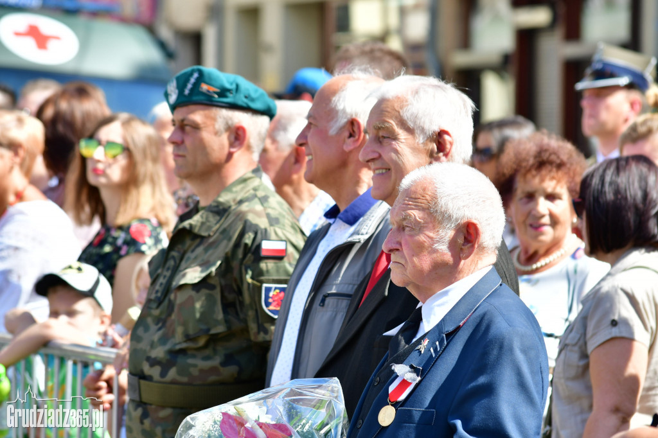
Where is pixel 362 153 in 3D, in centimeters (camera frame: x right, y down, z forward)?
(12, -22, 577)

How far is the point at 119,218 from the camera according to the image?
388 inches

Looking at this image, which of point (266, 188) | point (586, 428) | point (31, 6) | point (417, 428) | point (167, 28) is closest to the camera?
point (417, 428)

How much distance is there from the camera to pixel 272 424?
14.6 ft

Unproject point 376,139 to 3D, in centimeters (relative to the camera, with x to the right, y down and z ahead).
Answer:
(16, -27, 571)

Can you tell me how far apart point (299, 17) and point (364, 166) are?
1061 inches

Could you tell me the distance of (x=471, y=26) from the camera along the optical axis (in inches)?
1058

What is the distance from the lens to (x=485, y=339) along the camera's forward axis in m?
4.23

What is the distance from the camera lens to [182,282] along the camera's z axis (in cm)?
669

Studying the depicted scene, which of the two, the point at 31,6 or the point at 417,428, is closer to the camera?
the point at 417,428

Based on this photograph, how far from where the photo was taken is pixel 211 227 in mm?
6996

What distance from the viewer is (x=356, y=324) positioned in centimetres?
528

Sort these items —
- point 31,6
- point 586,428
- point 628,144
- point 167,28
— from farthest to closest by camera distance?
1. point 167,28
2. point 31,6
3. point 628,144
4. point 586,428

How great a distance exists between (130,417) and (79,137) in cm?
556

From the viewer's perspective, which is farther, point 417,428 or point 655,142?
point 655,142

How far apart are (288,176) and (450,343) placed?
18.5ft

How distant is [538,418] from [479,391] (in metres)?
0.19

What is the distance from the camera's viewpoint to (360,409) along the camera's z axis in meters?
4.72

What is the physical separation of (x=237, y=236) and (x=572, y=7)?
17.0 metres

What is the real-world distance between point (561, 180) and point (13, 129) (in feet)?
12.1

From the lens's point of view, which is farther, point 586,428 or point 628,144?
point 628,144

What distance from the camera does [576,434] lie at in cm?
611

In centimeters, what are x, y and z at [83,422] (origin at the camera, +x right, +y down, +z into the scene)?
(-115, 95, 793)
